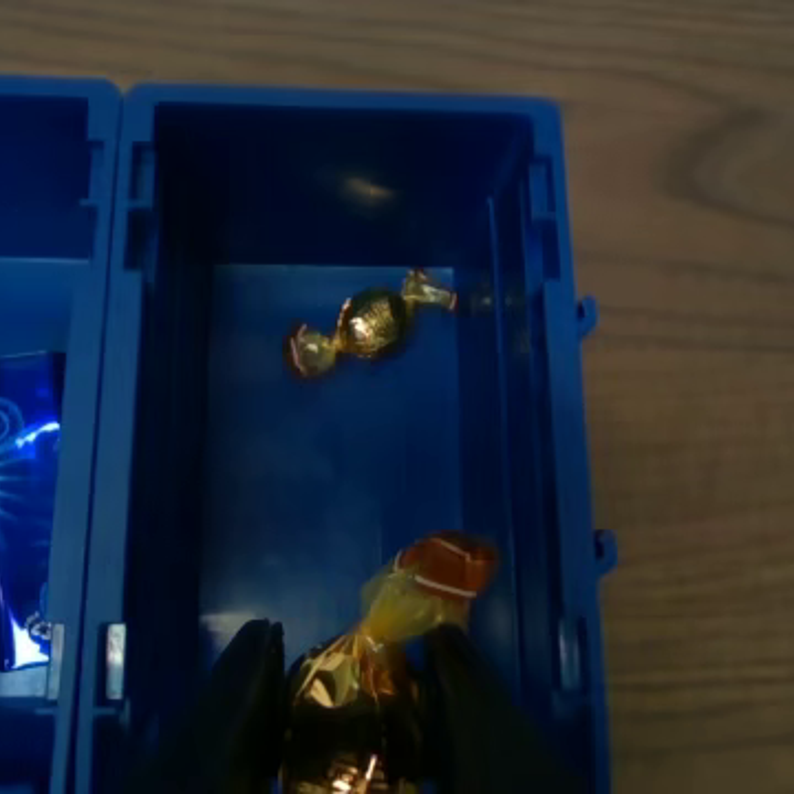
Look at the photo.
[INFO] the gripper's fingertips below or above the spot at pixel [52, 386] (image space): below
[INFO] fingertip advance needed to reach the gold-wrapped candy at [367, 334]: 13.1 cm
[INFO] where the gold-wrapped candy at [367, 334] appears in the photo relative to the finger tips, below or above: above
